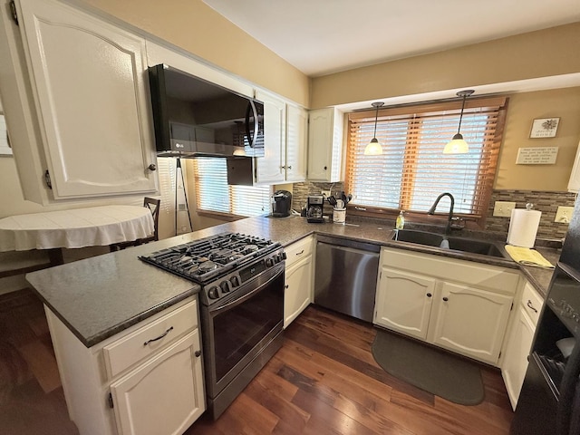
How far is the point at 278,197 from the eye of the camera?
101 inches

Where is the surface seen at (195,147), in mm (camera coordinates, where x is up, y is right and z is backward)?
(380, -512, -1275)

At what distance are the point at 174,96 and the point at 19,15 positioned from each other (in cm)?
52

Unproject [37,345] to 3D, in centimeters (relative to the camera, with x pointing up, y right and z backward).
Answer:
(-105, -206, -193)

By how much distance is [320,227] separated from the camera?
90.7 inches

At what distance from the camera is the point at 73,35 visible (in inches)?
37.2

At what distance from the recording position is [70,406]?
121 cm

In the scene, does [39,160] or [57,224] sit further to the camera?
[57,224]

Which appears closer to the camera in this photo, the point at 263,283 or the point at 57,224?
the point at 263,283

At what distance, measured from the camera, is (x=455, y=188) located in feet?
7.06

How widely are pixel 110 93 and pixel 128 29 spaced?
12.9 inches

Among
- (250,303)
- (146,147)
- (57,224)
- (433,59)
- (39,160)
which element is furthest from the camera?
(57,224)

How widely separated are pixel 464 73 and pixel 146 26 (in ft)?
6.88

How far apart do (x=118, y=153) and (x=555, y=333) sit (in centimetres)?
210

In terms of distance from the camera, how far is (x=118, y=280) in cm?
117

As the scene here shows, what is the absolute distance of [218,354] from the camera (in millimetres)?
1292

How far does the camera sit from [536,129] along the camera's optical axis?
181 cm

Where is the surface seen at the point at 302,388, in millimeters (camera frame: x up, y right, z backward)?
(-1155, 83, -1596)

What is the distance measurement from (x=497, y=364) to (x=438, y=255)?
0.87m

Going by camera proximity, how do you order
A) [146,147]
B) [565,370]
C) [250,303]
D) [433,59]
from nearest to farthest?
1. [565,370]
2. [146,147]
3. [250,303]
4. [433,59]

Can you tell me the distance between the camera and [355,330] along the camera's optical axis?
7.06 feet

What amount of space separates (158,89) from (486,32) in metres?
2.10
